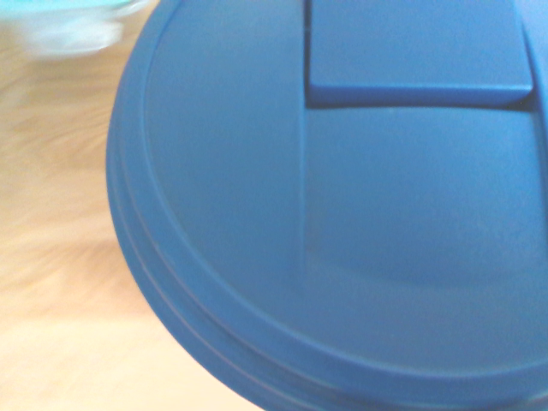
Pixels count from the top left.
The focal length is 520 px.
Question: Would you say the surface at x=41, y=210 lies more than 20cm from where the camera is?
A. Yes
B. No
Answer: A.

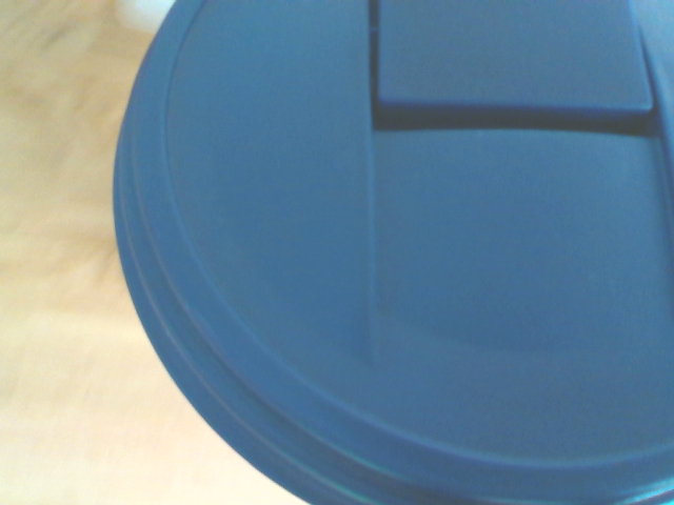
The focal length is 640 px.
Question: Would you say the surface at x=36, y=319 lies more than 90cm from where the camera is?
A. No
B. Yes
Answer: A.

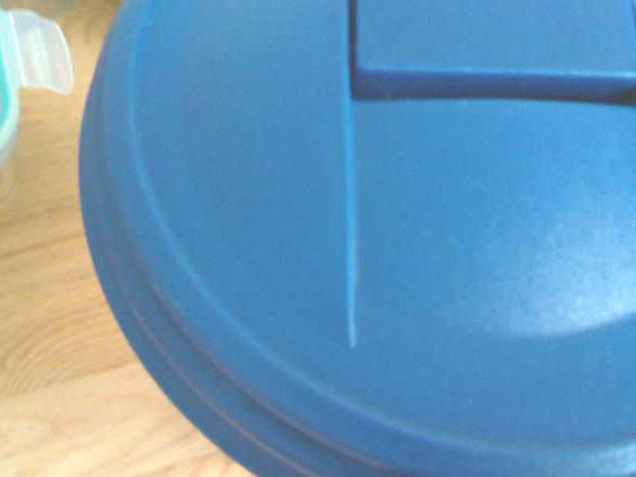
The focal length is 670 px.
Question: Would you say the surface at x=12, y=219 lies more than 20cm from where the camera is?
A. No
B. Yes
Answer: B.

